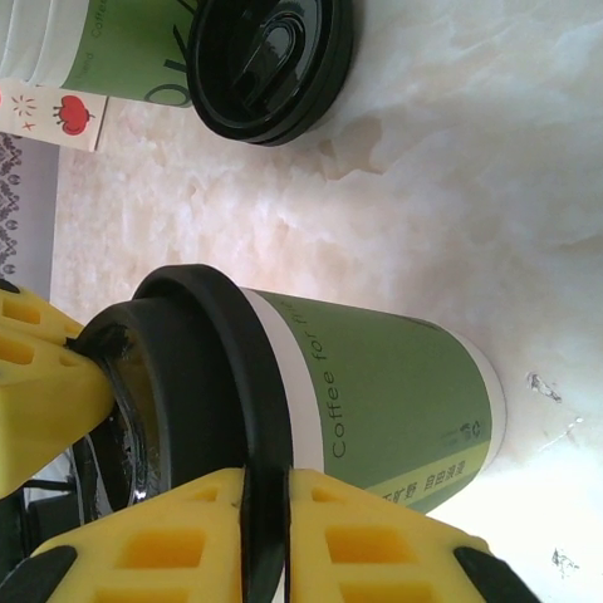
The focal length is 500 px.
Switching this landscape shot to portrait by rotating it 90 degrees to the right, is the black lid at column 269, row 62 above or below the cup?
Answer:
Below.
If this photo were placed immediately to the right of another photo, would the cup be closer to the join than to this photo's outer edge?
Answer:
Yes.
